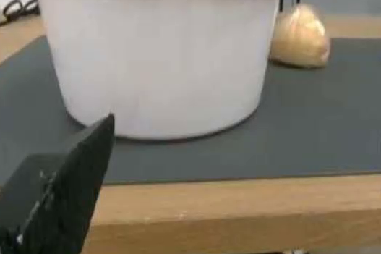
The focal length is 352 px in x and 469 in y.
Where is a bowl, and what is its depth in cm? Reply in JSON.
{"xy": [157, 50], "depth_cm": 26.7}
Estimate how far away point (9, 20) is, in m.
0.68
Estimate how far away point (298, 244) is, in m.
0.25
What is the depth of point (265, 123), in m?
0.34
